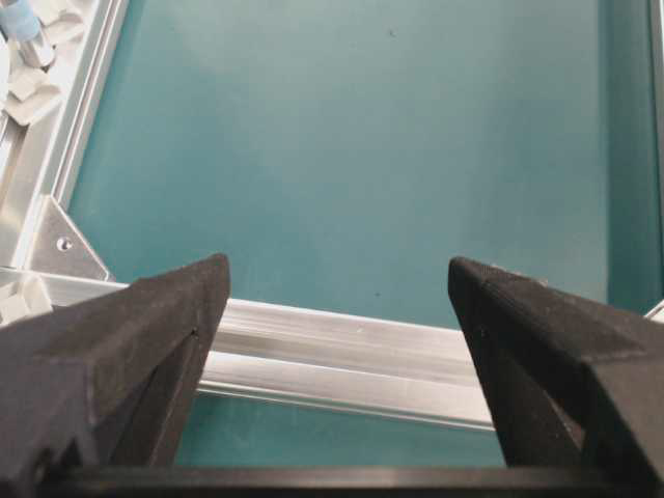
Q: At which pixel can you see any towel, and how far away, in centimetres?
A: I can't spot any towel.
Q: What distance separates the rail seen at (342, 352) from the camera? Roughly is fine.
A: Depth: 22 cm.
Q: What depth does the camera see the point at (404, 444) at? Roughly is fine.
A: About 24 cm.
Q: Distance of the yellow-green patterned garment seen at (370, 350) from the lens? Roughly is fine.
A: There isn't a yellow-green patterned garment in this view.
